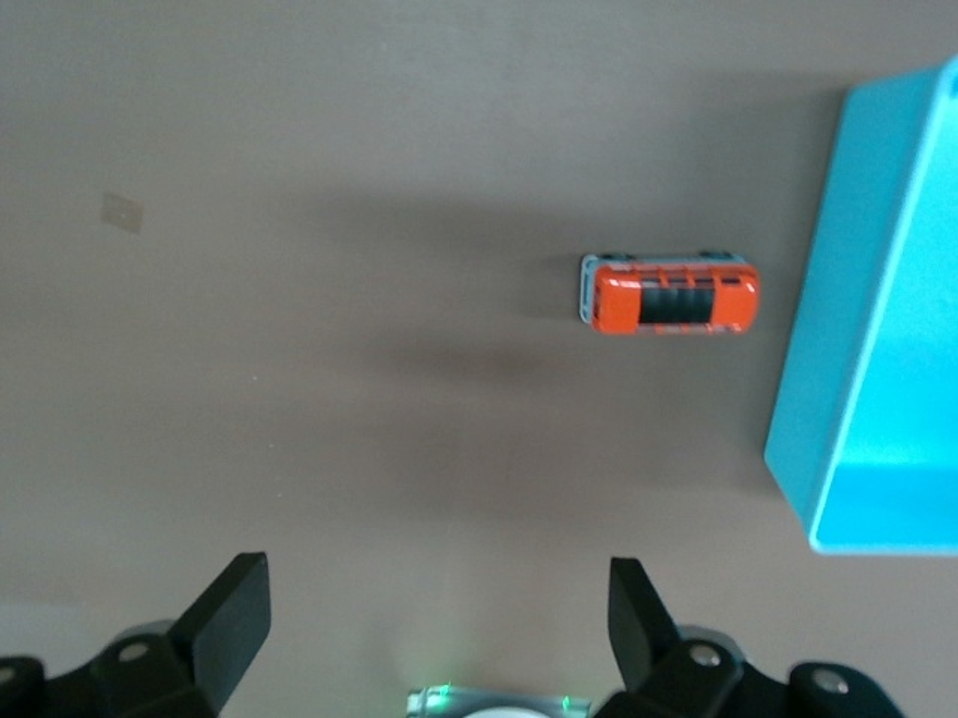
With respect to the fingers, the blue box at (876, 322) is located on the right.
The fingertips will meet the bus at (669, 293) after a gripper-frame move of 0.138 m to the right, 0.078 m up and 0.232 m forward.
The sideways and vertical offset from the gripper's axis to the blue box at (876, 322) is 0.232 m to the right and 0.063 m up.
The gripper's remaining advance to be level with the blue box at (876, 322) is 0.162 m.
